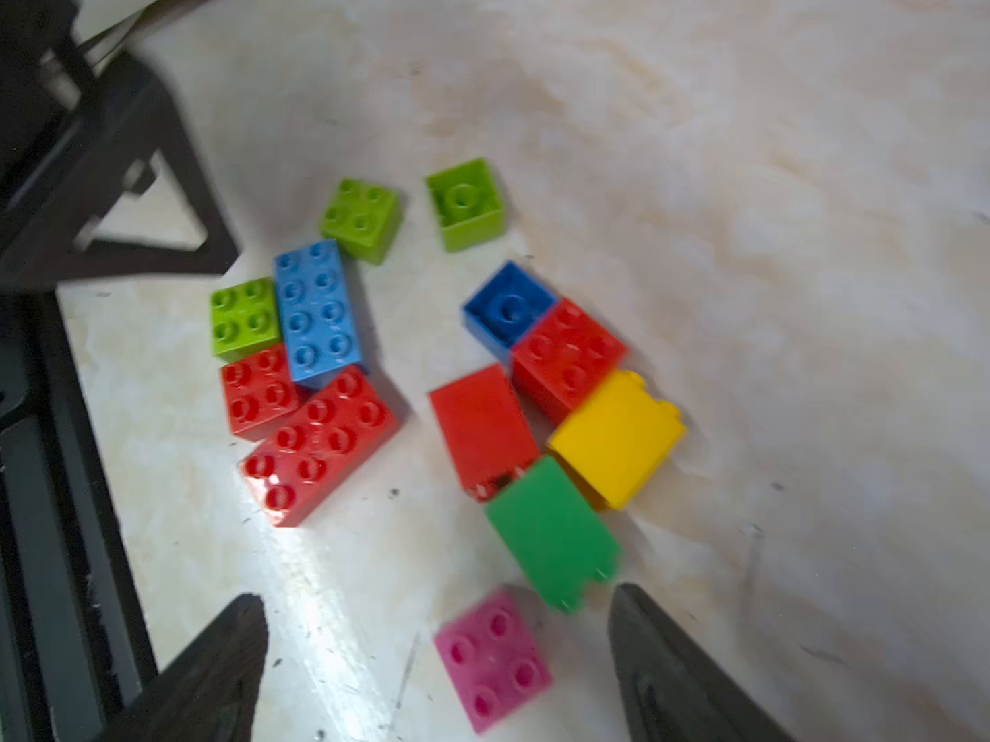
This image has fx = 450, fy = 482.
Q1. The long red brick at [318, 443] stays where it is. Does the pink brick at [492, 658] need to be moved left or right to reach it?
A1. left

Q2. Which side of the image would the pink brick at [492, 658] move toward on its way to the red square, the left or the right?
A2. left

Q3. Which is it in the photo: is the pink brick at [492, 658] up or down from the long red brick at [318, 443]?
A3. down

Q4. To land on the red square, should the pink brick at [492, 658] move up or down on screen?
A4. up

